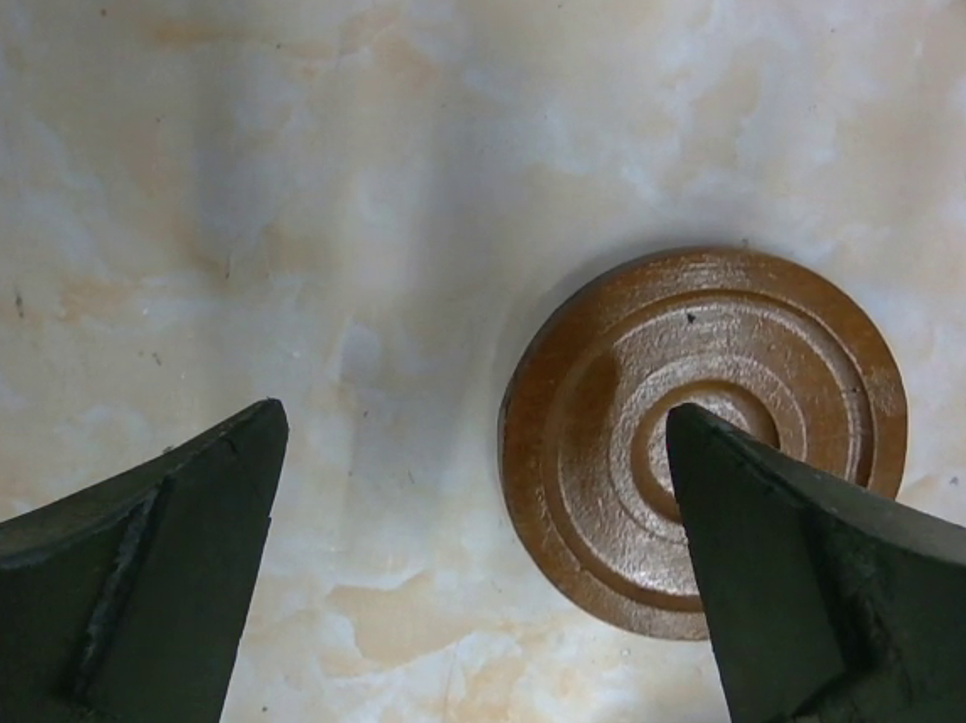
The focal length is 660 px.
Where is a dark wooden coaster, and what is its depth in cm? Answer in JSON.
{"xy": [735, 331], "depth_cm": 17.1}
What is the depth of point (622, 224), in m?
0.173
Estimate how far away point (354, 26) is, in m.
0.163
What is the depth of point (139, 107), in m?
0.165
